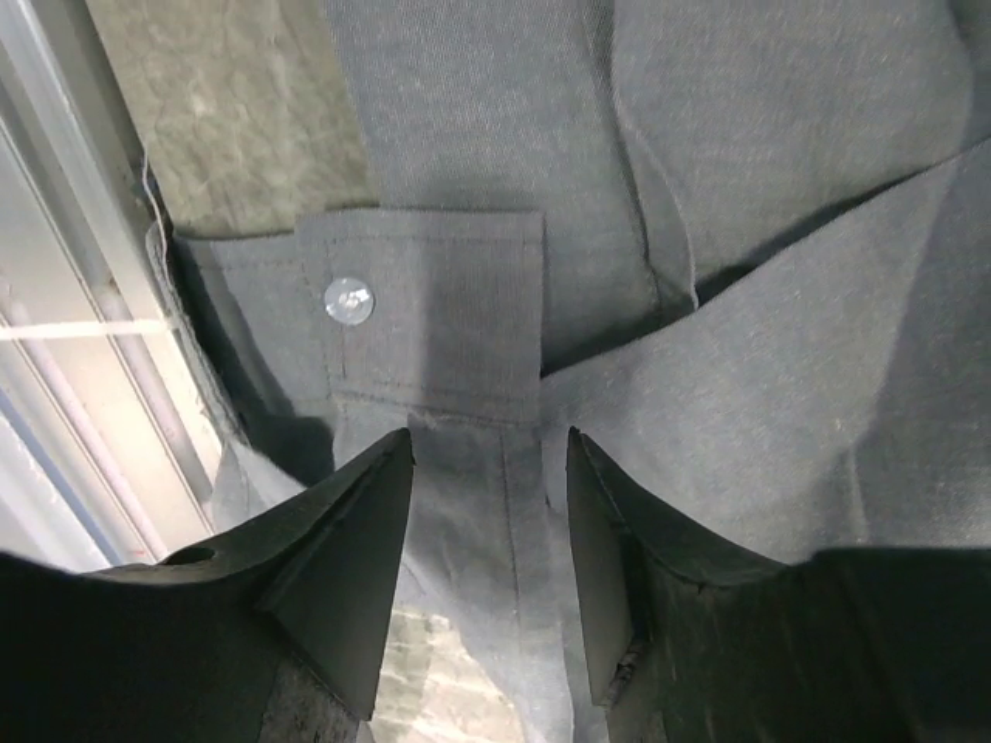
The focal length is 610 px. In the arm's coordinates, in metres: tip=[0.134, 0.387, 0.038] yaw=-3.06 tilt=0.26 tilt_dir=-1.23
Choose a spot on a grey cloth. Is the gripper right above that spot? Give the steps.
Grey cloth: at (686, 143)
Where the gripper would land: (491, 410)
Gap right in the picture ≈ 0.042 m
Gap up in the picture ≈ 0.066 m
Picture right, in the arm's axes = (cos(yaw), sin(yaw)) = (cos(-3.06), sin(-3.06)) = (-0.997, -0.082)
Picture up, in the arm's axes = (-sin(yaw), cos(yaw)) = (0.082, -0.997)
Move = gap right * picture right + gap up * picture up = 0.042 * (-0.997, -0.082) + 0.066 * (0.082, -0.997) = (-0.036, -0.069) m
Target = tip + move = (0.134, 0.387) + (-0.036, -0.069) = (0.098, 0.318) m
Distance to move = sqrt((-0.036)^2 + (-0.069)^2) = 0.078 m
Lined up (within 0.02 m)? 0.078 >= 0.02, so no
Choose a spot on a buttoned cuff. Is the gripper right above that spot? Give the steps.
Buttoned cuff: at (449, 282)
Where the gripper would land: (491, 410)
Gap right in the picture ≈ -0.009 m
Gap up in the picture ≈ 0.033 m
Picture right, in the arm's axes = (cos(yaw), sin(yaw)) = (cos(-3.06), sin(-3.06)) = (-0.997, -0.082)
Picture up, in the arm's axes = (-sin(yaw), cos(yaw)) = (0.082, -0.997)
Move = gap right * picture right + gap up * picture up = -0.009 * (-0.997, -0.082) + 0.033 * (0.082, -0.997) = (0.012, -0.032) m
Target = tip + move = (0.134, 0.387) + (0.012, -0.032) = (0.146, 0.355) m
Distance to move = sqrt(0.012^2 + (-0.032)^2) = 0.034 m
Lined up (within 0.02 m)? 0.034 >= 0.02, so no
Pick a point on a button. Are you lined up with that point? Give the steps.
Button: at (349, 301)
Where the gripper would land: (491, 410)
Gap right in the picture ≈ -0.037 m
Gap up in the picture ≈ 0.025 m
Picture right, in the arm's axes = (cos(yaw), sin(yaw)) = (cos(-3.06), sin(-3.06)) = (-0.997, -0.082)
Picture up, in the arm's axes = (-sin(yaw), cos(yaw)) = (0.082, -0.997)
Move = gap right * picture right + gap up * picture up = -0.037 * (-0.997, -0.082) + 0.025 * (0.082, -0.997) = (0.039, -0.022) m
Target = tip + move = (0.134, 0.387) + (0.039, -0.022) = (0.173, 0.365) m
Distance to move = sqrt(0.039^2 + (-0.022)^2) = 0.045 m
Lined up (within 0.02 m)? 0.045 >= 0.02, so no
